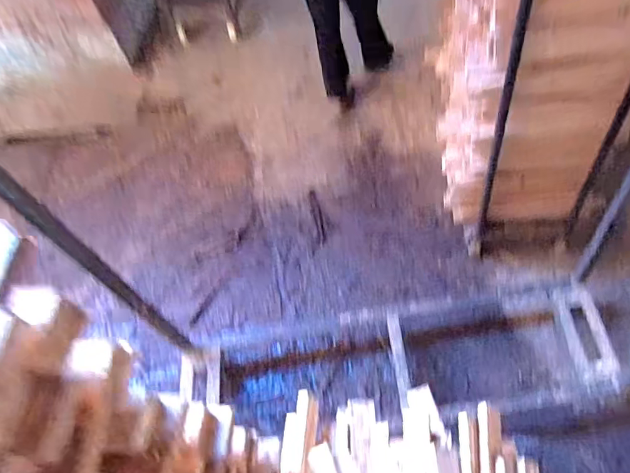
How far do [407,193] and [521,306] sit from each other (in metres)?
0.789

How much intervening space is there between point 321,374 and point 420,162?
47.11 inches

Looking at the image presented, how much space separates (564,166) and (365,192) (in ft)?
3.339

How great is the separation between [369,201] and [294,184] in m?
0.412

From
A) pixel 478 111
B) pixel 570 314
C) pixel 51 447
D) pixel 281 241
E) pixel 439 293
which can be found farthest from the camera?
pixel 281 241

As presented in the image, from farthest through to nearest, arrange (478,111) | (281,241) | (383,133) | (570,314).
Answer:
(383,133) → (281,241) → (570,314) → (478,111)

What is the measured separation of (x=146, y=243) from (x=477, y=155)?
1606 mm

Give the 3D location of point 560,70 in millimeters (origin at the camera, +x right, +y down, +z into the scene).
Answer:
(715, -481, 1330)

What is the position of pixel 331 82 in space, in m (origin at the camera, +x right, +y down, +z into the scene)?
(0.114, -0.844, 2.733)

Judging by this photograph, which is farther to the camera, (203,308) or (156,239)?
(156,239)

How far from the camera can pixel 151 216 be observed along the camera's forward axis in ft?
8.293

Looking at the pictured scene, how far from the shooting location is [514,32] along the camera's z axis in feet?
3.873

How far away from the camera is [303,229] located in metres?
2.330

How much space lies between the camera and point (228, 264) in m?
2.297

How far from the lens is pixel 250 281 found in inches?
87.31

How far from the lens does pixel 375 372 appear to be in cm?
185.4

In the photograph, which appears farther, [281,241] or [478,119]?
[281,241]

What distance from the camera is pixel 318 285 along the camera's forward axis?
214.6 centimetres

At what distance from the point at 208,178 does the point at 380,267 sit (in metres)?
1.052

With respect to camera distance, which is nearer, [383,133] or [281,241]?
[281,241]

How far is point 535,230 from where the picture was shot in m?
1.898

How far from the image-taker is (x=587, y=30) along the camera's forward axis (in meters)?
1.217

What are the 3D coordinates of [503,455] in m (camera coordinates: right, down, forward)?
(0.358, 0.417, 0.832)
